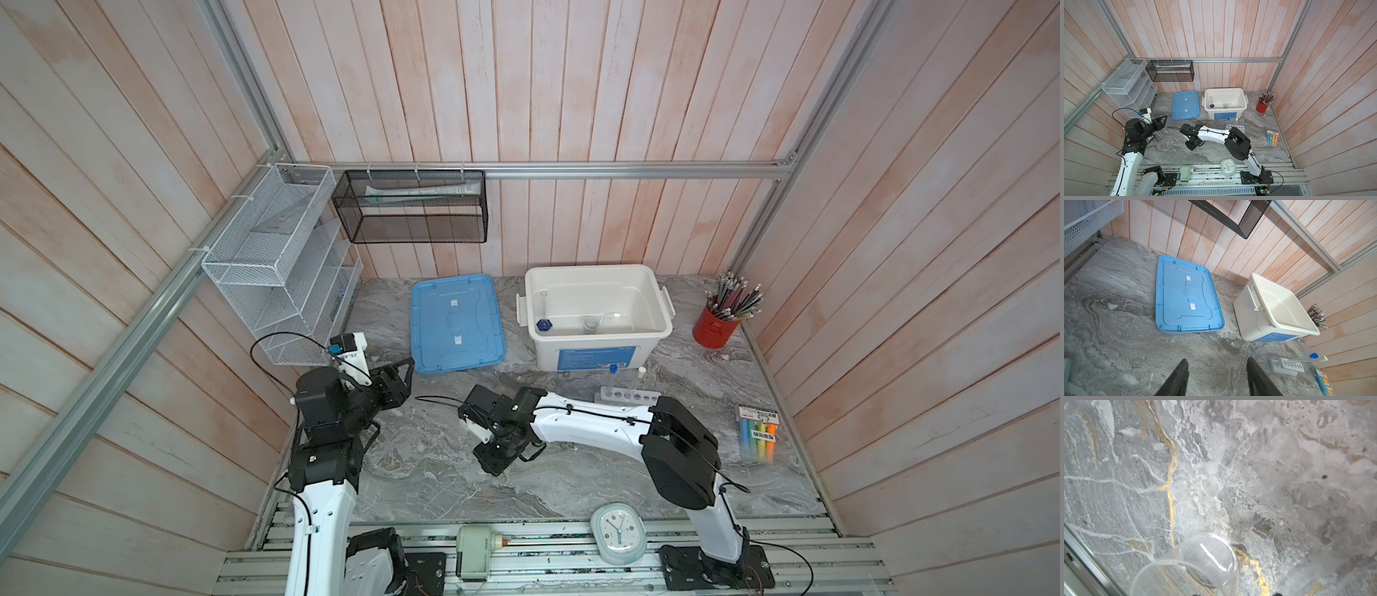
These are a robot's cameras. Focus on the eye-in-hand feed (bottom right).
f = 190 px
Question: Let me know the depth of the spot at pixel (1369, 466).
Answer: Roughly 3.8 inches from the viewpoint.

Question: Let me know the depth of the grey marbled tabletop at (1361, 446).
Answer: Roughly 3.7 inches from the viewpoint.

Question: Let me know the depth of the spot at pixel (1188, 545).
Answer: Roughly 5.4 inches from the viewpoint.

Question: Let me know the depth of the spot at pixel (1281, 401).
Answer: Roughly 4.0 inches from the viewpoint.

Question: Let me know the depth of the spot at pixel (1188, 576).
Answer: Roughly 5.7 inches from the viewpoint.

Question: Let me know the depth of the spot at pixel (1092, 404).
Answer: Roughly 5.3 inches from the viewpoint.

